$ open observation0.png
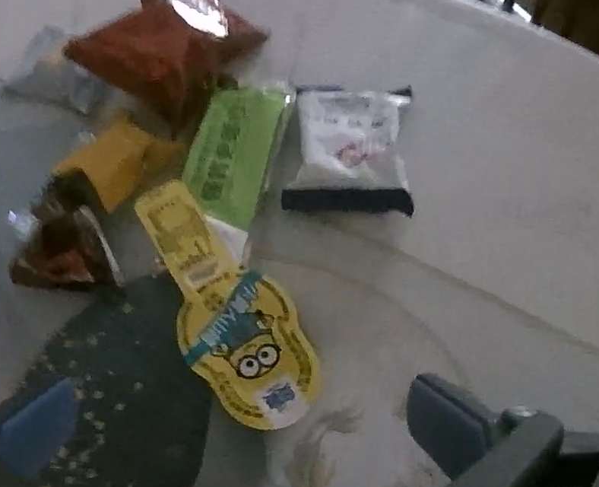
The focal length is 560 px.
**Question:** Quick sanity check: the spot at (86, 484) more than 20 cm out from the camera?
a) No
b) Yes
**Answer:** b) Yes

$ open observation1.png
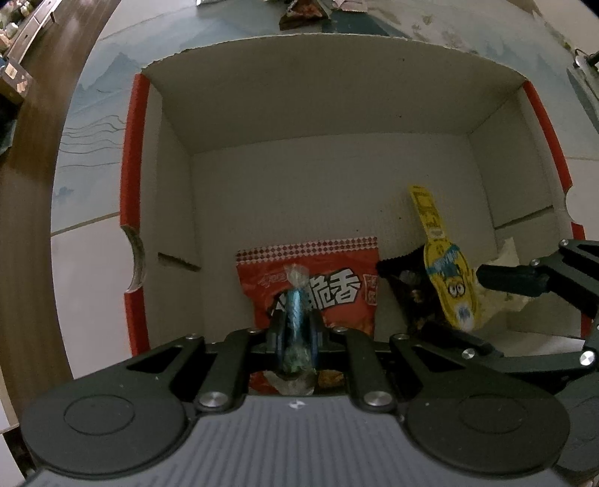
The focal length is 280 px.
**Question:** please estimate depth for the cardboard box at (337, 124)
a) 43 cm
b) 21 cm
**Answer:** b) 21 cm

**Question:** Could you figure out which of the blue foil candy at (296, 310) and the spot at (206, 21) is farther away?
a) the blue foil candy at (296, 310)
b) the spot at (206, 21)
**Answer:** b) the spot at (206, 21)

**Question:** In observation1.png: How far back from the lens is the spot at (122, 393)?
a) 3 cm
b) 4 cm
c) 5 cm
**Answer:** c) 5 cm

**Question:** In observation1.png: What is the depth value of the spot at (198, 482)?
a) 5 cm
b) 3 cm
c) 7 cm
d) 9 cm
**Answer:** b) 3 cm

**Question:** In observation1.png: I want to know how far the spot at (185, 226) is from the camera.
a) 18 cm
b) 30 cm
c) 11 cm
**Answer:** a) 18 cm

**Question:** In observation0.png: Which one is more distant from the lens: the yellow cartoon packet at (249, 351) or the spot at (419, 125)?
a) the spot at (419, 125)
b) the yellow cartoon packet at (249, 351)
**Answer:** a) the spot at (419, 125)

